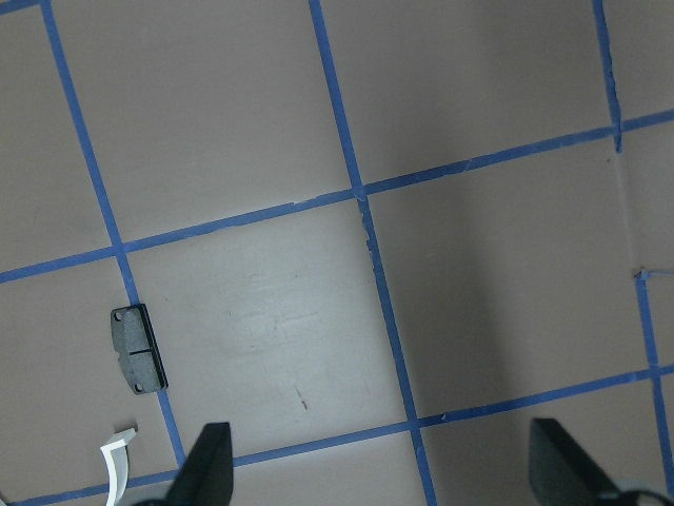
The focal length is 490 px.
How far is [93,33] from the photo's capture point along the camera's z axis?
446 mm

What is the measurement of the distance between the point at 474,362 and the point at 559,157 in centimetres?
20.9

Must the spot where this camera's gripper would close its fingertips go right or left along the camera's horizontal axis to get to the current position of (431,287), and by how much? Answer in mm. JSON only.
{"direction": "right", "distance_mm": 76}

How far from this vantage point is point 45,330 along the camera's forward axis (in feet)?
1.599

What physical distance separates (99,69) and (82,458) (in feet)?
1.277

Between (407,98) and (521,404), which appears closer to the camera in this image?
(407,98)

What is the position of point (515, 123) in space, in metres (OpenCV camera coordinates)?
(0.161, -0.120, 0.447)

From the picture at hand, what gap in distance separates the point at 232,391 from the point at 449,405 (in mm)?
218

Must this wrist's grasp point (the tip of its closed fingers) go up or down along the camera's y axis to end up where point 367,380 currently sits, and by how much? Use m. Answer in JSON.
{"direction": "down", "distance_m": 0.067}

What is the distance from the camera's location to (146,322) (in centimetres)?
47.9

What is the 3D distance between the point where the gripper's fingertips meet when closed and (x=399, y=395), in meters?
0.341

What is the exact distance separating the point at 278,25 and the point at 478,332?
0.342 metres

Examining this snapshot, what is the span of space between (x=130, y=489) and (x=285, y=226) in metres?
0.323

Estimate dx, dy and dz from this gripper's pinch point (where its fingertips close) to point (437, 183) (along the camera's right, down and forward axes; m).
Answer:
(0.079, -0.124, 0.296)

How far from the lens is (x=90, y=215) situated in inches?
18.50

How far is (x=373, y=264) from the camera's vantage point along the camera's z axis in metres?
0.469

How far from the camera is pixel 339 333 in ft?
1.574

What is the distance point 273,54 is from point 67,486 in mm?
486

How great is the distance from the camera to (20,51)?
45.0 cm

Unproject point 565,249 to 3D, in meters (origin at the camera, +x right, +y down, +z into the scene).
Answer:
(0.213, -0.005, 0.462)

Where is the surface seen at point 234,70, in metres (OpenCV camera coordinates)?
(-0.097, -0.169, 0.447)

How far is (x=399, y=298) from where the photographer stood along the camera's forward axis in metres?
0.474

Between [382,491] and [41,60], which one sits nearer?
[41,60]

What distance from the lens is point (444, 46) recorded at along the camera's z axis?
1.441 ft

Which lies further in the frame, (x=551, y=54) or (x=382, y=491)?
(x=382, y=491)
